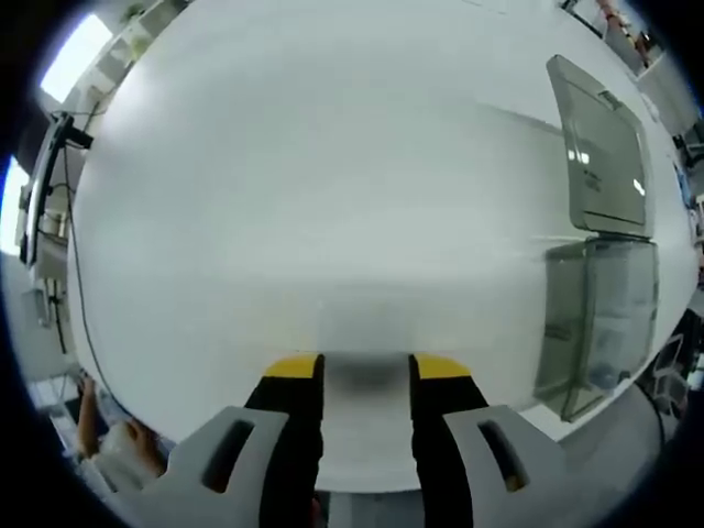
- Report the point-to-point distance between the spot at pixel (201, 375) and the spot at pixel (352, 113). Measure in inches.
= 8
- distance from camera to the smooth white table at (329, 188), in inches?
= 5
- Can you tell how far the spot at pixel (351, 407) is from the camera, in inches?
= 5
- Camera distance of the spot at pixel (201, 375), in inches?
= 5
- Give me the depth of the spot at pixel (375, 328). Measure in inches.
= 5
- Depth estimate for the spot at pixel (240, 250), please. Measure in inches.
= 5
